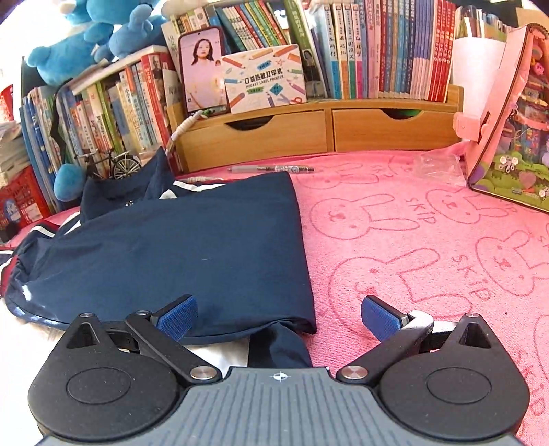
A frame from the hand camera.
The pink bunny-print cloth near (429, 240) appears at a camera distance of 20.5cm.
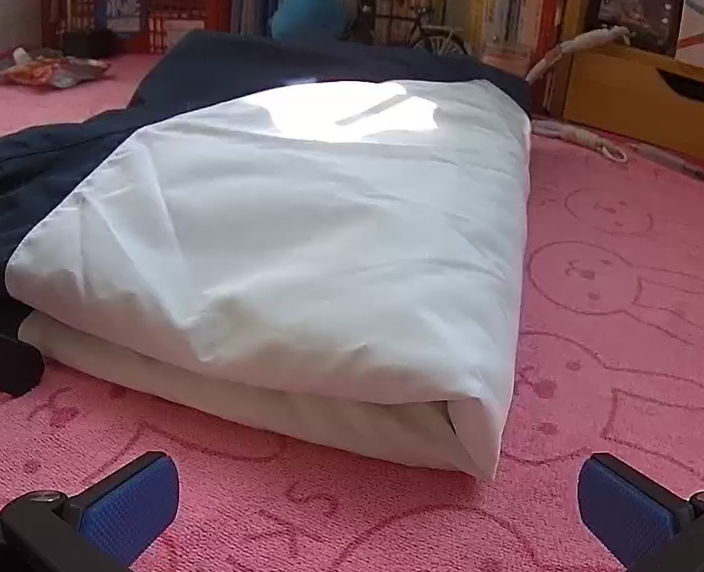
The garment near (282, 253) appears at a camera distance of 21.3cm.
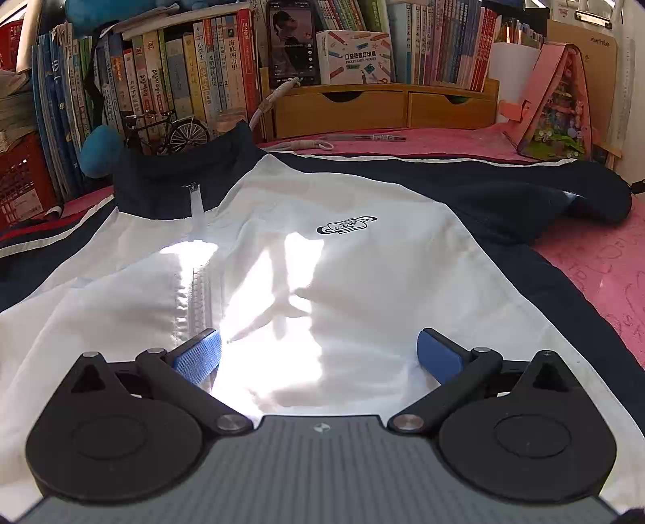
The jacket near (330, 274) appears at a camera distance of 17.2cm.
